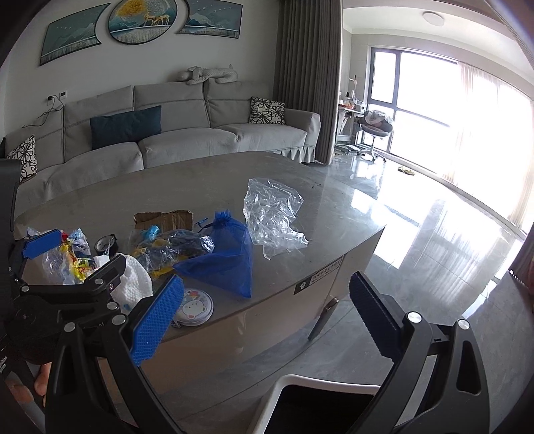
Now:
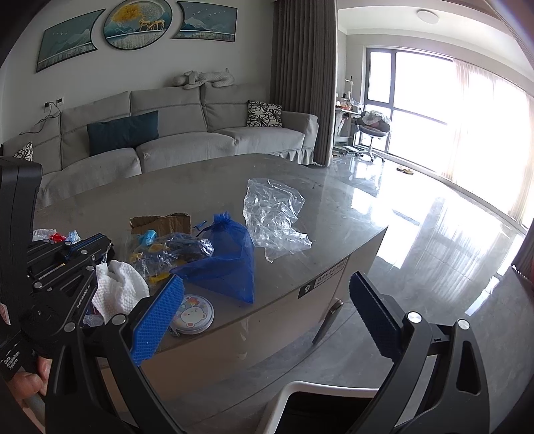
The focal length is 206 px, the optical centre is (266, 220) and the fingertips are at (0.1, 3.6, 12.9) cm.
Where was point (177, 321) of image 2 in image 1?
[178, 313]
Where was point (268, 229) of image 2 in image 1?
[266, 228]
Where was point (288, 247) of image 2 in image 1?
[285, 246]
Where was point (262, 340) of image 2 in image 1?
[259, 334]
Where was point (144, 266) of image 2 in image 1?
[148, 260]
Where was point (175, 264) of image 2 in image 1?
[177, 259]
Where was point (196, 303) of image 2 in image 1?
[197, 297]
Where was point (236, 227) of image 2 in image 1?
[236, 225]
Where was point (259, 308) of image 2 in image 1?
[256, 303]
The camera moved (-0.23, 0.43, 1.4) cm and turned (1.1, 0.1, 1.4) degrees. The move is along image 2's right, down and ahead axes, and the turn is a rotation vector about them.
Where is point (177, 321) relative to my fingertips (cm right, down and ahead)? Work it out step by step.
In image 1: (178, 313)
Lens distortion: too large to triangulate
Depth by eye ≈ 19.3 cm
Right of the camera ≈ -10.0 cm
Down from the camera ≈ 11.2 cm
From the fingertips = (right, down, depth) - fingertips = (-10.0, 11.2, 19.3) - (0.1, 3.6, 12.9) = (-10.1, 7.6, 6.4) cm
Is that point where the fingertips would close? no
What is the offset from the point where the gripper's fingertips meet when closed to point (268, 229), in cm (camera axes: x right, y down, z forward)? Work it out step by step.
In image 1: (266, 228)
Lens distortion: small
Corrected for the turn = (266, 228) rotated by (-1.1, -0.1, -1.4) degrees = (266, 232)
Shift in y = 232 - 229 = 3 px, too small to triangulate
Depth by eye ≈ 33.2 cm
Right of the camera = (x - centre x) · depth / focal length = (268 - 266) · 33.2 / 206 = 0.3 cm
Down from the camera = (y - centre y) · depth / focal length = (229 - 220) · 33.2 / 206 = 1.5 cm
From the fingertips = (right, down, depth) - fingertips = (0.3, 1.5, 33.2) - (0.1, 3.6, 12.9) = (0.2, -2.1, 20.3) cm
Is that point where the fingertips would close? no
